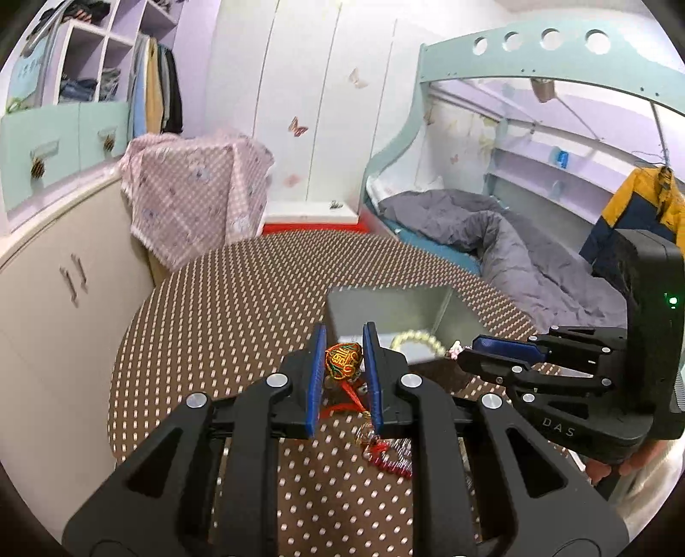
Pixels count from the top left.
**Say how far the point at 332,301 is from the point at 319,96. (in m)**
I'd say 1.55 m.

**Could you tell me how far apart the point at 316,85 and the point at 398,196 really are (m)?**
Best guess: 0.86 m.

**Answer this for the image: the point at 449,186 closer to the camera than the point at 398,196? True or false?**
False.

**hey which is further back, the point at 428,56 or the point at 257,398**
It's the point at 428,56.

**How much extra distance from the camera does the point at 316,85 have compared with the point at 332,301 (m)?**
It's 1.09 m deeper.

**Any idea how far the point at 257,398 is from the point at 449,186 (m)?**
Estimated: 2.13 m.

